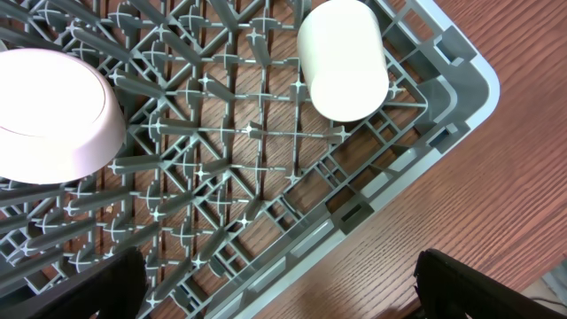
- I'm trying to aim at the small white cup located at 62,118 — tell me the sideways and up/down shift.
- 0.177 m left, then 0.005 m up
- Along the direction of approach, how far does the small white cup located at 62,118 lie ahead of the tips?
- roughly 0.149 m
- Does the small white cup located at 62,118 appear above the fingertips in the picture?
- yes
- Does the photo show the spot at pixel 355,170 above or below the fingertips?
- above
